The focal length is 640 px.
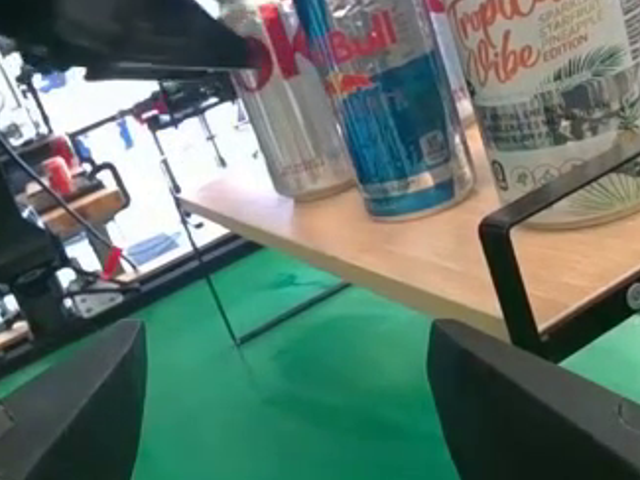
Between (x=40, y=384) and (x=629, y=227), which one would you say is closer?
(x=40, y=384)

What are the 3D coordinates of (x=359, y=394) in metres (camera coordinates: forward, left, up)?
(0.457, -0.026, -0.109)

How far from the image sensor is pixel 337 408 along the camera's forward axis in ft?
1.471

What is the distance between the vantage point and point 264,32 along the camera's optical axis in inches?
13.30

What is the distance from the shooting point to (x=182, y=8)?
0.289 m

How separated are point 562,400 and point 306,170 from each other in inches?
11.97

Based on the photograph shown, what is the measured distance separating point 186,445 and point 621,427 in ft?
1.412

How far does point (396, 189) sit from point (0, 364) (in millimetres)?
629

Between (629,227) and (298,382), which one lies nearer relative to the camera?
(629,227)

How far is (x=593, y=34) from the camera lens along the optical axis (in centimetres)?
20.8

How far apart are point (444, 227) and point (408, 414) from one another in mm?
188

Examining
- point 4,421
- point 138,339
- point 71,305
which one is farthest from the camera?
point 71,305

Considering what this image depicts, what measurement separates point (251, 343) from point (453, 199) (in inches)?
13.37

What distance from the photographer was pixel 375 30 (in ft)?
0.868

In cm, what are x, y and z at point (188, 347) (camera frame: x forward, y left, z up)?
(62.7, 13.3, -10.7)

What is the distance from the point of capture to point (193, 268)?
32.45 inches

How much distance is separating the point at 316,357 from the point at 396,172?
27.3 cm

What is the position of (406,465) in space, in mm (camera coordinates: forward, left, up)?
(372, -48, -129)

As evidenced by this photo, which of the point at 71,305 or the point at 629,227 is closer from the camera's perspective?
the point at 629,227

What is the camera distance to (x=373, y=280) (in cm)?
25.7

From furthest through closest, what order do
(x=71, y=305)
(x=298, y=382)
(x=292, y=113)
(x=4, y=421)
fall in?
(x=71, y=305) → (x=298, y=382) → (x=292, y=113) → (x=4, y=421)

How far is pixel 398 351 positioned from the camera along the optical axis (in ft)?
1.626

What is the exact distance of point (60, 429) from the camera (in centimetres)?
6.5
